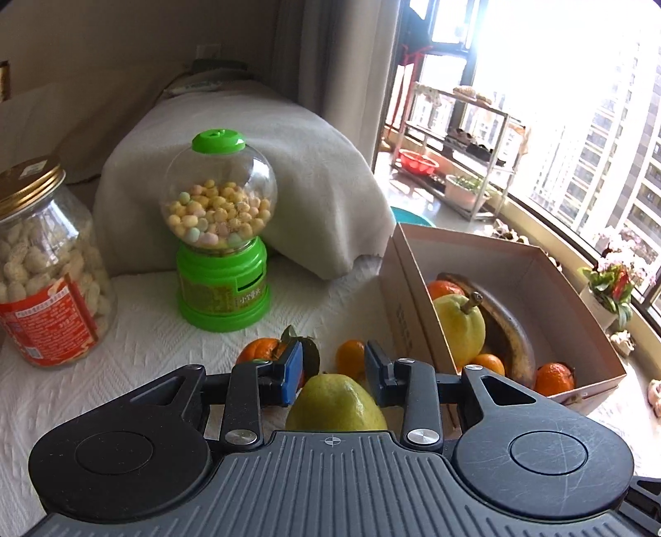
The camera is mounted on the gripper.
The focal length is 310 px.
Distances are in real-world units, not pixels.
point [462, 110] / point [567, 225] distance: 1.23 metres
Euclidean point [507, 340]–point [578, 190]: 2.10 metres
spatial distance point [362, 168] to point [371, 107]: 0.21 metres
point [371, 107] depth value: 0.42 metres
